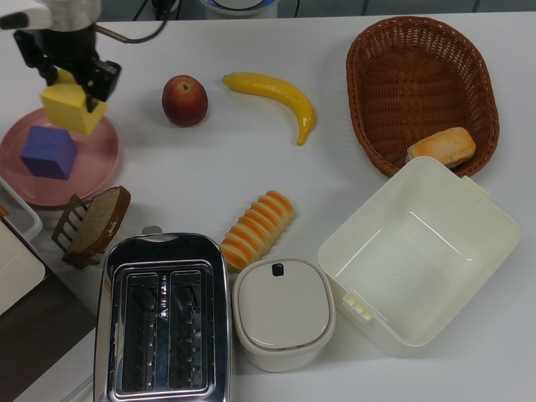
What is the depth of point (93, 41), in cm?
69.7
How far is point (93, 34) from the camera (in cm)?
68.7
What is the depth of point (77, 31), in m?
0.657
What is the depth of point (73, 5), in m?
0.609
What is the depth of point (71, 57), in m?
0.687
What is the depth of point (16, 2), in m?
0.598
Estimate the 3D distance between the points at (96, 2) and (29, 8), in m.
0.075
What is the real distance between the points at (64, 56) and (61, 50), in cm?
1.1
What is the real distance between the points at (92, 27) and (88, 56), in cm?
4.0
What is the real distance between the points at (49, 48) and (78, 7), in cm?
8.2
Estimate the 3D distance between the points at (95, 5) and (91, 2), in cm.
1.3
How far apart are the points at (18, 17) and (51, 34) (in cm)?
4.5
